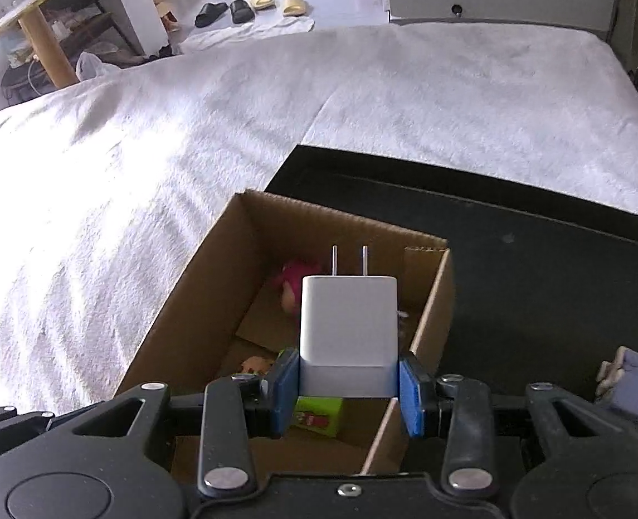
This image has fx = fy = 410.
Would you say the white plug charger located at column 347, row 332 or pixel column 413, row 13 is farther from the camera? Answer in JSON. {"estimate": "pixel column 413, row 13"}
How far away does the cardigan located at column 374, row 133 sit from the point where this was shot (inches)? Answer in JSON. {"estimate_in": null}
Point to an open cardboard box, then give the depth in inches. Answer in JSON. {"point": [204, 282], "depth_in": 10.0}
